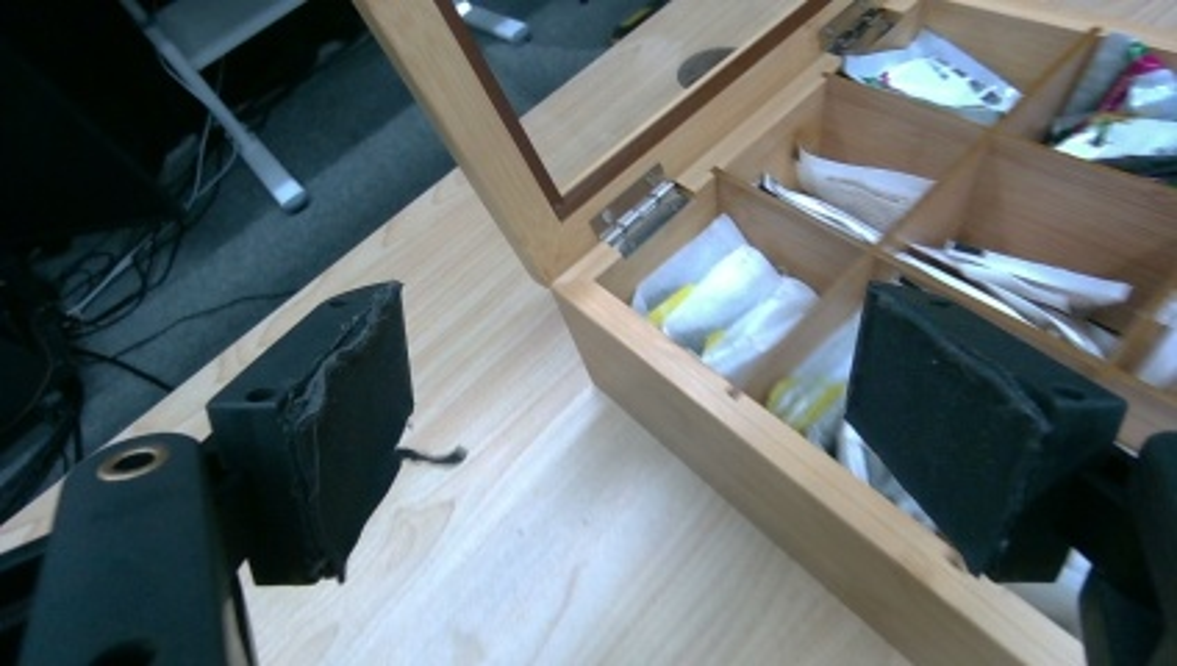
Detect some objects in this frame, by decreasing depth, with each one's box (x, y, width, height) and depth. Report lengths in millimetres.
- grey metal table leg: [119, 0, 189, 214]; 1551 mm
- white paper packet: [844, 31, 178, 94]; 262 mm
- white paper packet: [761, 172, 122, 72]; 248 mm
- white paper packet: [797, 150, 136, 83]; 244 mm
- white paper packet: [633, 214, 114, 102]; 243 mm
- wooden compartment box: [358, 0, 819, 663]; 242 mm
- white paper packet: [661, 244, 119, 108]; 235 mm
- white paper packet: [702, 275, 114, 111]; 221 mm
- white paper packet: [1055, 119, 122, 42]; 218 mm
- white paper packet: [766, 316, 95, 134]; 198 mm
- white paper packet: [1138, 294, 39, 94]; 191 mm
- white paper packet: [836, 422, 102, 111]; 177 mm

